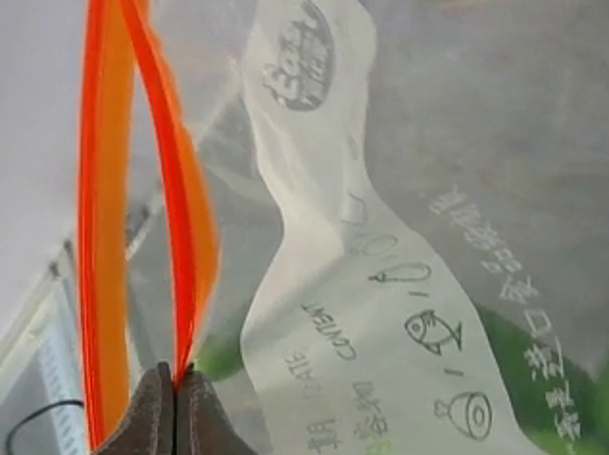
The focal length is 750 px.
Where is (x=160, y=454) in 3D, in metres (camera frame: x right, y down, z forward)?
(-0.019, 0.030, 0.096)

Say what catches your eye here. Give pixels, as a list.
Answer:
- red-orange zipper [177, 302]

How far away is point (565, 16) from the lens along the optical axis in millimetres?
368

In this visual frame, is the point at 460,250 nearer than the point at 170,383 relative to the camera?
No

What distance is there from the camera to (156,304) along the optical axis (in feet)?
1.80

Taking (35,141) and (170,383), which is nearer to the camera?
(170,383)

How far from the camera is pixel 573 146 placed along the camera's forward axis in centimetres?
34.9

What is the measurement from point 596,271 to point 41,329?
1.666ft

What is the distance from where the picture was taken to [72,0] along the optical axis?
0.52 m

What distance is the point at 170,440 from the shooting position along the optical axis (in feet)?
0.33

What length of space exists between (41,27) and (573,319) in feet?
1.32

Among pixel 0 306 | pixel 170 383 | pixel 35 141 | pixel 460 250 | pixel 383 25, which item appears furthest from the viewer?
pixel 0 306

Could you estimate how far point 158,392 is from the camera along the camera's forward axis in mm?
124

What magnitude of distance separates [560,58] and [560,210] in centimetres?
7.1

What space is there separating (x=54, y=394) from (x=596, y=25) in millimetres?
496

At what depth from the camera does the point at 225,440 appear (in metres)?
0.10

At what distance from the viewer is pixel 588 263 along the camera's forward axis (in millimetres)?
331

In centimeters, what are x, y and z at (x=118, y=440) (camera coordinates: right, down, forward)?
(-2.6, 2.9, 10.0)
